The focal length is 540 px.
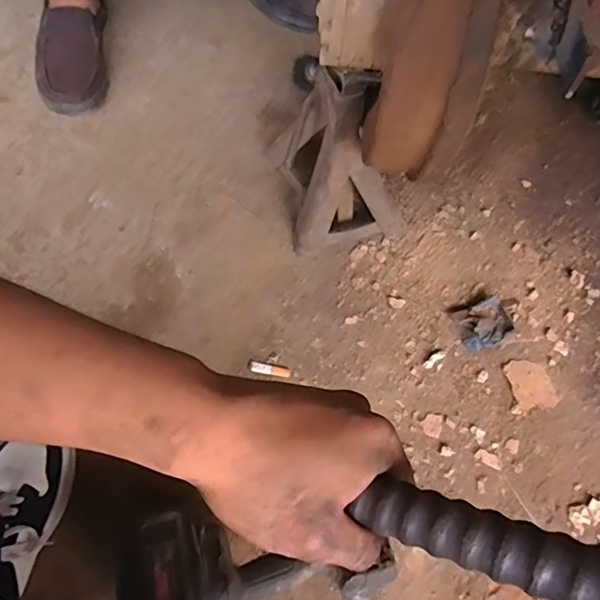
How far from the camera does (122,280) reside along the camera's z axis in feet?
2.400

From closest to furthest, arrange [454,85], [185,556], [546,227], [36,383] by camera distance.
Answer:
[36,383] → [454,85] → [185,556] → [546,227]

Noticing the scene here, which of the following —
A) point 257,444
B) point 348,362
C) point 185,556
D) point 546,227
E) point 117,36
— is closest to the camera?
point 257,444

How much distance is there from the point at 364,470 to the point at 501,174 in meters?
0.711

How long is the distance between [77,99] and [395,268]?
51.8cm

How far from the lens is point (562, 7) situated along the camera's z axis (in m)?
0.484

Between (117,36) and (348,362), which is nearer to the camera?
(348,362)

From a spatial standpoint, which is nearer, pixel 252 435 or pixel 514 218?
pixel 252 435

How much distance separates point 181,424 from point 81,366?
46mm

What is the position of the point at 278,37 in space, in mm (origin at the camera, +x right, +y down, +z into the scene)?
(-36, -437, 897)

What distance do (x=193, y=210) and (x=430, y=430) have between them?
445 mm

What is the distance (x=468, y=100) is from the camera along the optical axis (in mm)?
422

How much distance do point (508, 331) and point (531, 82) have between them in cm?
45.6

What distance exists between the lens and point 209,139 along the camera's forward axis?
825 mm

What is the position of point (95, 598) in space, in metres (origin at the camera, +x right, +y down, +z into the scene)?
(-0.224, 0.327, 0.591)

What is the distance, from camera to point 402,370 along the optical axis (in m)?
0.705

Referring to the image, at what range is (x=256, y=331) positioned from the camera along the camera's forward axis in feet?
2.374

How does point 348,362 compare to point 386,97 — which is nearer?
point 386,97

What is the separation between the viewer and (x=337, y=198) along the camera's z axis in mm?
696

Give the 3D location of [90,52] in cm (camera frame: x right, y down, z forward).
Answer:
(-30.8, -36.5, 79.5)

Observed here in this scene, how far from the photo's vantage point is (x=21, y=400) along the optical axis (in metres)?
0.202

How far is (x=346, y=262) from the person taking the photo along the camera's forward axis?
2.493 ft

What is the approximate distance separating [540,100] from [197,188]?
1.886 feet
